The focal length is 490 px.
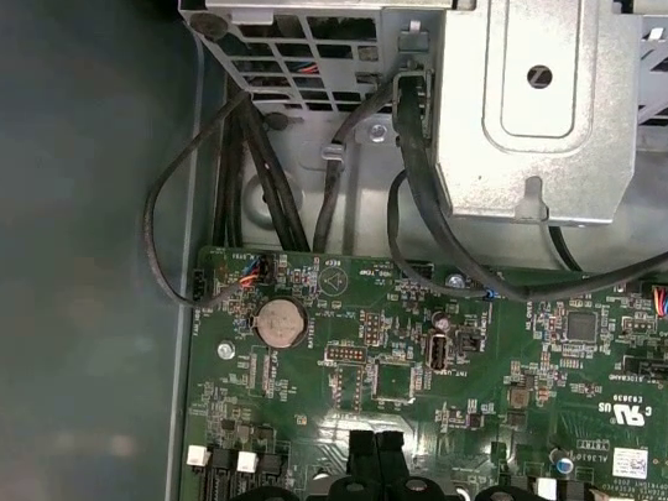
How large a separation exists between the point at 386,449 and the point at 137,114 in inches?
5.25

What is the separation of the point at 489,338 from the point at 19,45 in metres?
0.18

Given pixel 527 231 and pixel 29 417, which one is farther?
pixel 527 231

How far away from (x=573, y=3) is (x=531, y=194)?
0.05 meters

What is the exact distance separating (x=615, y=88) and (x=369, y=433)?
0.382 feet

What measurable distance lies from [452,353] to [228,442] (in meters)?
0.10

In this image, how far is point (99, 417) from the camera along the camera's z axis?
155mm

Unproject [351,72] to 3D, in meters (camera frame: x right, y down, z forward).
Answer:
(0.006, -0.062, 0.174)

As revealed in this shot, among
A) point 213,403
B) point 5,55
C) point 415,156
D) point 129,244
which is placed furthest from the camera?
point 213,403

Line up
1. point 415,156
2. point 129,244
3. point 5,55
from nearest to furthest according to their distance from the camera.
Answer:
point 5,55, point 415,156, point 129,244

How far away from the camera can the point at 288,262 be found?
8.29 inches

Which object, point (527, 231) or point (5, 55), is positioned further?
point (527, 231)

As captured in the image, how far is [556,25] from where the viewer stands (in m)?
0.12

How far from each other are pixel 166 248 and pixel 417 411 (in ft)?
0.40

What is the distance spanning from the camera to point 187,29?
0.20 metres

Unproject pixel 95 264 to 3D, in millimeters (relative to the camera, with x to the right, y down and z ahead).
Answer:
(-71, 4, 149)

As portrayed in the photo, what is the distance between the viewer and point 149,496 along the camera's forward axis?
191 mm

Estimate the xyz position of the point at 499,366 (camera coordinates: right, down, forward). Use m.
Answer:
(0.067, 0.048, 0.197)

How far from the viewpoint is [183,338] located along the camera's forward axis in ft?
0.69

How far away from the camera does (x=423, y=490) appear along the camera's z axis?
10.9 centimetres

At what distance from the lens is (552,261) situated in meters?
0.21

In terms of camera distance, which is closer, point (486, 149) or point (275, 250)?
point (486, 149)

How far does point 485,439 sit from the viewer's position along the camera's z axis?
196 mm
